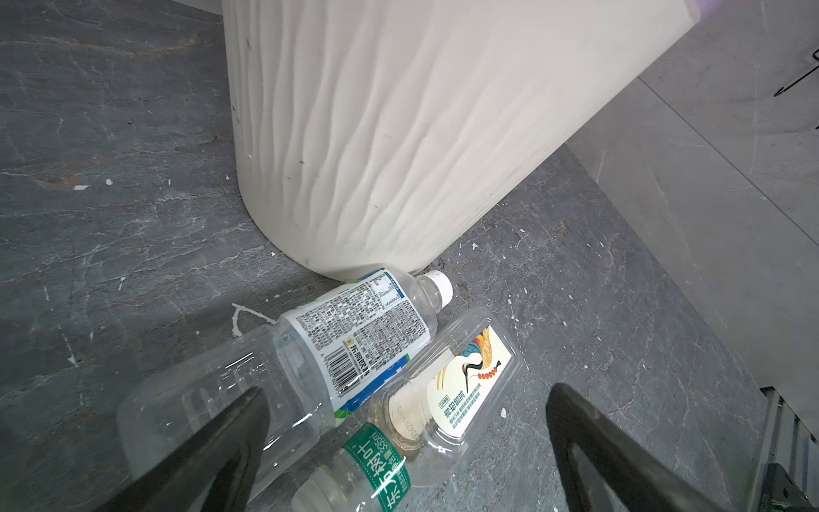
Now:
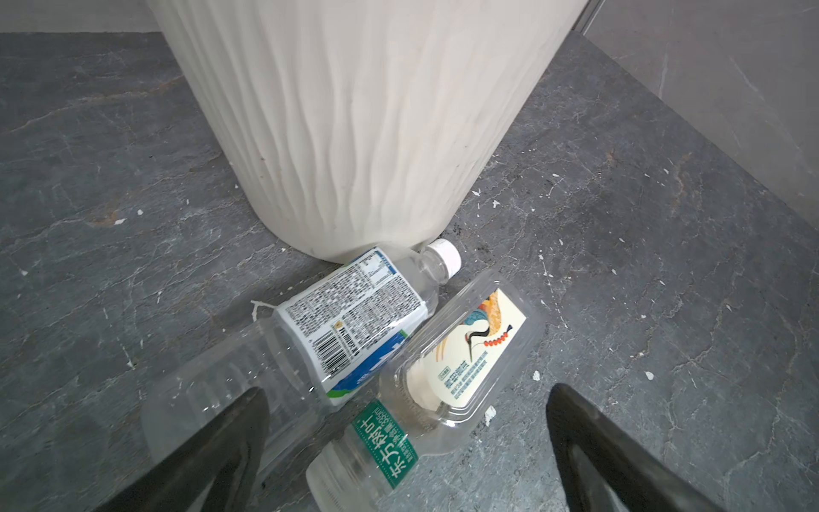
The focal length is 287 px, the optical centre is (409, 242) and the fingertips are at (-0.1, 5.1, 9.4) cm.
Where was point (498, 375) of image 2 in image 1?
[489, 407]
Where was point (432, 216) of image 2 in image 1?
[435, 249]
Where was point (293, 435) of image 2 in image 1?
[293, 456]
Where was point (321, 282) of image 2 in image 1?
[331, 295]
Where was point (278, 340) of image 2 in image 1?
[287, 350]
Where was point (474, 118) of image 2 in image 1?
[509, 173]
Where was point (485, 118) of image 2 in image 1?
[514, 175]
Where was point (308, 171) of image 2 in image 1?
[349, 185]
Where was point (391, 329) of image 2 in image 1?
[399, 352]
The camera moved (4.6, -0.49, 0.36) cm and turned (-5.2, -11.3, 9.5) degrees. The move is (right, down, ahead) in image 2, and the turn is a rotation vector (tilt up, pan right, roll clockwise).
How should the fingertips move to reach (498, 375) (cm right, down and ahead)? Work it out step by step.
In image 1: (489, 407)
Lens distortion: small
Without the rotation = (489, 407) rotated by (5.2, 11.3, -9.5) degrees = (575, 366)
Shift in x = 575 - 498 = 77 px
Pixels from centre = 575 - 409 = 166 px
Depth = (focal length × move right - pixels from centre × move ahead) / shift = (287 × 4.6 - 166 × 0.36) / 77 = (1320.2 - 59.76) / 77 = 1260.44 / 77 = 16.4 cm
Right of the camera ≈ 5.1 cm
Down from the camera ≈ 7.1 cm
From the fingertips = (right, down, depth) - fingertips = (5.1, 7.1, 16.4) - (-0.1, 5.1, 9.4) = (5.2, 2.0, 7.0) cm
Between the fingers? no
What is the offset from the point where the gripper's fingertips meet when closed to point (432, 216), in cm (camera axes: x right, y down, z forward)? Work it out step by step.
In image 1: (435, 249)
Lens distortion: small
Without the rotation = (435, 249) rotated by (5.2, 11.3, -9.5) degrees = (492, 213)
Shift in x = 492 - 432 = 60 px
Pixels from centre = 492 - 409 = 83 px
Depth = (focal length × move right - pixels from centre × move ahead) / shift = (287 × 4.6 - 83 × 0.36) / 60 = (1320.2 - 29.88) / 60 = 1290.32 / 60 = 21.5 cm
Right of the camera = (x - centre x) × depth / focal length = (432 - 409) × 21.5 / 287 = 1.7 cm
Down from the camera = (y - centre y) × depth / focal length = (216 - 242) × 21.5 / 287 = -1.9 cm
From the fingertips = (right, down, depth) - fingertips = (1.7, -1.9, 21.5) - (-0.1, 5.1, 9.4) = (1.8, -7.0, 12.1) cm
Between the fingers? no
